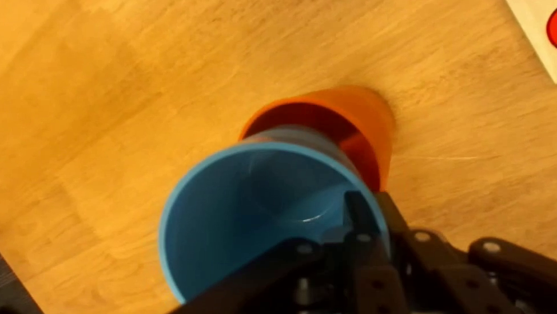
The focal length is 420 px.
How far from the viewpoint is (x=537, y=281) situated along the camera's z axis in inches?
4.07

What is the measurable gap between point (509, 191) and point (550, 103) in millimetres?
56

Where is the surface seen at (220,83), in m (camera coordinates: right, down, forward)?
(-0.040, -0.051, 0.298)

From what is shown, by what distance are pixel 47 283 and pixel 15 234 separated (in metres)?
0.062

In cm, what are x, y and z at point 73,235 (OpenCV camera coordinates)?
(-19.8, 7.6, 41.3)

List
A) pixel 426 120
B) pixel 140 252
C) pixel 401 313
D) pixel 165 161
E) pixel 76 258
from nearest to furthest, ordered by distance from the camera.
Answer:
pixel 401 313
pixel 426 120
pixel 165 161
pixel 140 252
pixel 76 258

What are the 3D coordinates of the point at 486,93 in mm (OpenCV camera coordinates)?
(118, -36, 235)

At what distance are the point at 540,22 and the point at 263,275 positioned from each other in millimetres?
194

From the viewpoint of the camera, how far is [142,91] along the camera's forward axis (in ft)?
1.071

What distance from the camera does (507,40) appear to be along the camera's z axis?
224mm

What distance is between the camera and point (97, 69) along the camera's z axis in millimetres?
336

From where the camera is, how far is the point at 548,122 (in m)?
0.228

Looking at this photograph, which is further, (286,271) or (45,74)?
(45,74)

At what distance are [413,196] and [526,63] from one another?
101 mm

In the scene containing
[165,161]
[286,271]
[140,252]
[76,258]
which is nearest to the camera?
[286,271]

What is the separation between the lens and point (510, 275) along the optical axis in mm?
108

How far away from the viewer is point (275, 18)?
0.269 metres

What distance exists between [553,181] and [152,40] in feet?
0.908

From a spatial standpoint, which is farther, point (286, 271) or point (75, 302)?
point (75, 302)

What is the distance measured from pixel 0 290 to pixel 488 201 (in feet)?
7.124

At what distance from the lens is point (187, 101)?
313 millimetres

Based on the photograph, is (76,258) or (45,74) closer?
(45,74)

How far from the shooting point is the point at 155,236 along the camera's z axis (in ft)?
1.218
